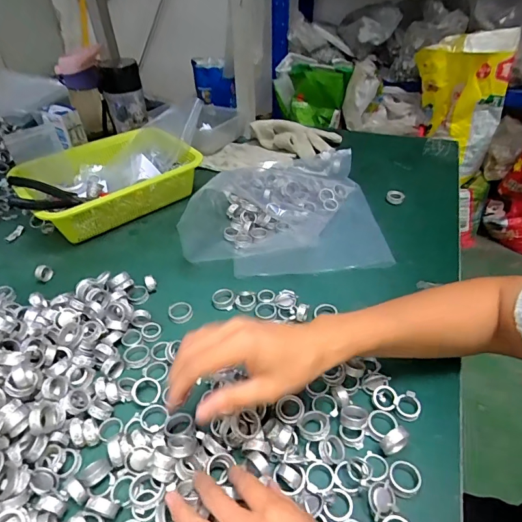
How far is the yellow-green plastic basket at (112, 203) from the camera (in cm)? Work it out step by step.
Opposite edges: (33, 212), (202, 156)
True span ≈ 30.1 cm
Apparent span = √((202 - 33)² + (212 - 156)²) = 178 px
Focal length ≈ 400 px
Depth = focal length × true span / apparent span = 400 × 30.1 / 178 = 67.6 cm
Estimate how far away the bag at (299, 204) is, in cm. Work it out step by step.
Opposite edges: (181, 242), (369, 207)
True span ≈ 31.1 cm
Apparent span = √((369 - 181)² + (242 - 207)²) = 191 px
Depth = focal length × true span / apparent span = 400 × 31.1 / 191 = 65.1 cm
